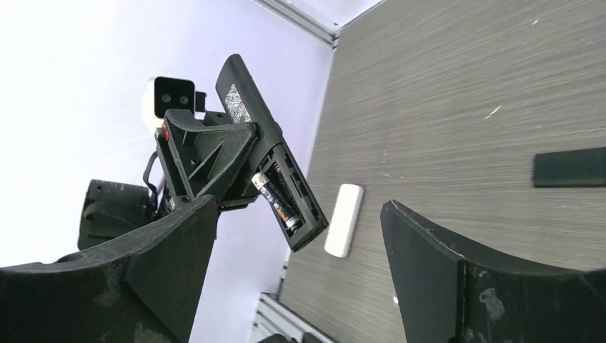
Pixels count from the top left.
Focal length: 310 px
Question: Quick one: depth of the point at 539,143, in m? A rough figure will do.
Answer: The point at 539,143 lies at roughly 0.35 meters from the camera.

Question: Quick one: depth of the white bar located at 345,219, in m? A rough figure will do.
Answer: The white bar located at 345,219 lies at roughly 0.57 meters from the camera.

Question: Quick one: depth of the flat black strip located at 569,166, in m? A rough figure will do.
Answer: The flat black strip located at 569,166 lies at roughly 0.31 meters from the camera.

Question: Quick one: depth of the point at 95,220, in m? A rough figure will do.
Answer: The point at 95,220 lies at roughly 0.28 meters from the camera.

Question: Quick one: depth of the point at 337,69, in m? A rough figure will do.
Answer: The point at 337,69 lies at roughly 0.79 meters from the camera.

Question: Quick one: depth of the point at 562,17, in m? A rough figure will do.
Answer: The point at 562,17 lies at roughly 0.37 meters from the camera.

